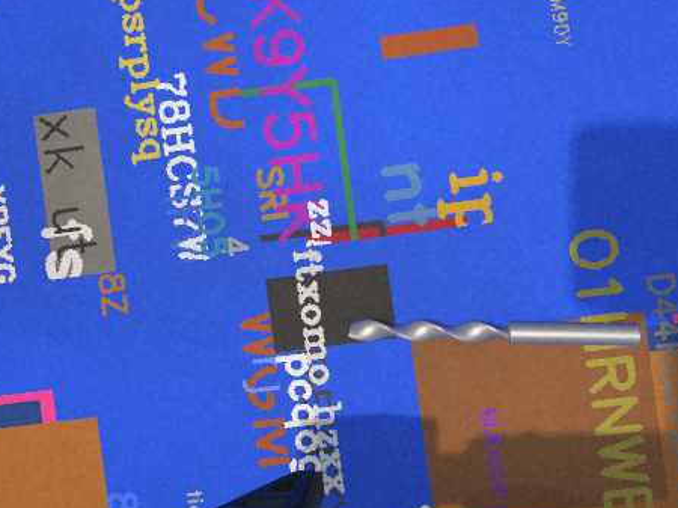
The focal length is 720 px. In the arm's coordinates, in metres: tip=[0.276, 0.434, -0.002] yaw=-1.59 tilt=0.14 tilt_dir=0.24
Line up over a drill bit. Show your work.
Drill bit: at (510, 332)
Where the gripper would land: (506, 405)
Error right in the picture ≈ 0.001 m
Error up in the picture ≈ 0.018 m
Picture right, in the arm's axes = (cos(yaw), sin(yaw)) = (cos(-1.59), sin(-1.59)) = (-0.019, -1.000)
Picture up, in the arm's axes = (-sin(yaw), cos(yaw)) = (1.000, -0.019)
Move = error right * picture right + error up * picture up = 0.001 * (-0.019, -1.000) + 0.018 * (1.000, -0.019) = (0.018, -0.001) m
New position = tip + move = (0.276, 0.434) + (0.018, -0.001) = (0.294, 0.433) m
Length of the move = sqrt(0.018^2 + (-0.001)^2) = 0.018 m
Lined up already (within 0.02 m)? 0.018 < 0.02, so yes
